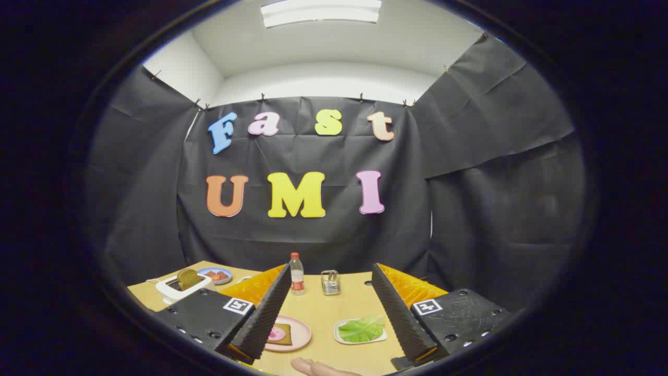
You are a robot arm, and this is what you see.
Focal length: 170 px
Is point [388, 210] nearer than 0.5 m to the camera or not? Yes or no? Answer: No
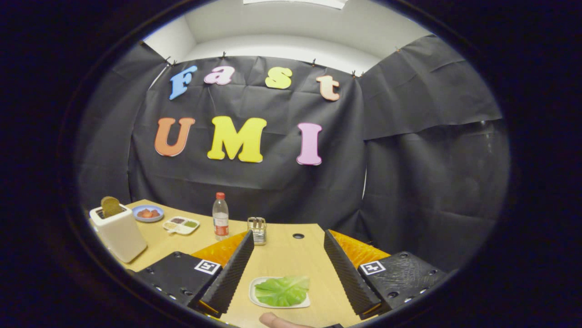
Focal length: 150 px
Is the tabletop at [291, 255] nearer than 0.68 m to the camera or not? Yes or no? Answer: Yes
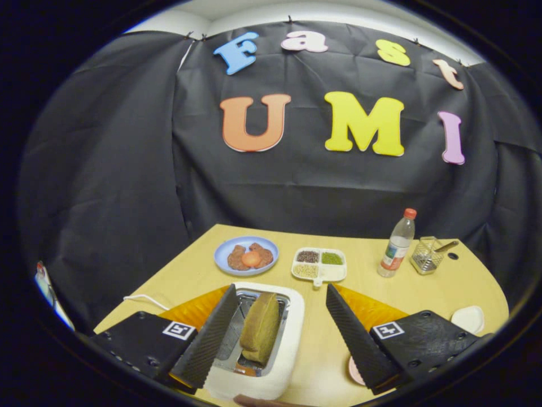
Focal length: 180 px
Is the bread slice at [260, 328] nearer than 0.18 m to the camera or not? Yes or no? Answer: Yes
